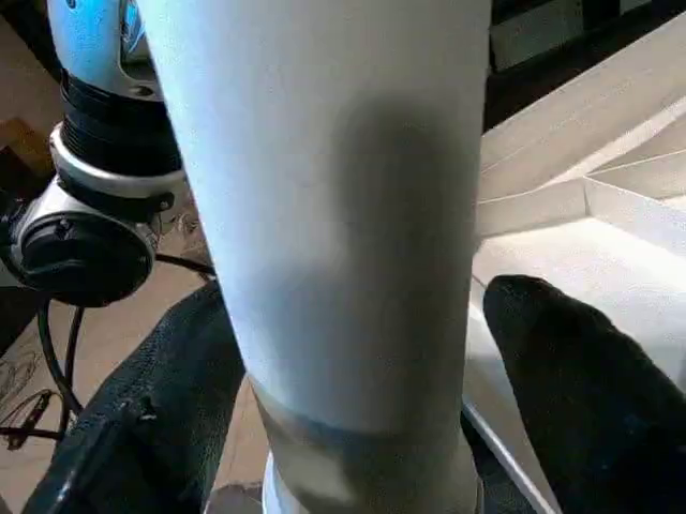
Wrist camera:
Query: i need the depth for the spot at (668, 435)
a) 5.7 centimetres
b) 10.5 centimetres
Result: a) 5.7 centimetres
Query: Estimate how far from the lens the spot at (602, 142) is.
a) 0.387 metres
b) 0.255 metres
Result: a) 0.387 metres
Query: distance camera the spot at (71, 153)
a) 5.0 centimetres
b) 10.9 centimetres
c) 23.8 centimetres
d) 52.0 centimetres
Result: c) 23.8 centimetres
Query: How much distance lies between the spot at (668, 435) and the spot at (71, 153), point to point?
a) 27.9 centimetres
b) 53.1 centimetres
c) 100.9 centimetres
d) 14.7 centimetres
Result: a) 27.9 centimetres
